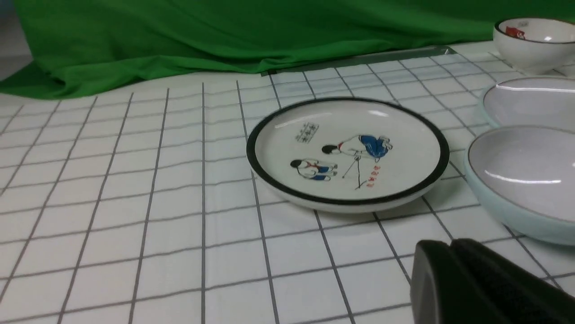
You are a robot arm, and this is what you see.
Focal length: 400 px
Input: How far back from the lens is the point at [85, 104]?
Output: Estimated at 52.7cm.
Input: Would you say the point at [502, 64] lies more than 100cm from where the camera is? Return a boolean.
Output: False
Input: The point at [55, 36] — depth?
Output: 55.3cm.
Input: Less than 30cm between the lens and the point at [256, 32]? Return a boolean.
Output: False
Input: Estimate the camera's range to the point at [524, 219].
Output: Approximately 28.8cm.
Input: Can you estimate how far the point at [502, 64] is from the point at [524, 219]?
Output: About 36.0cm.
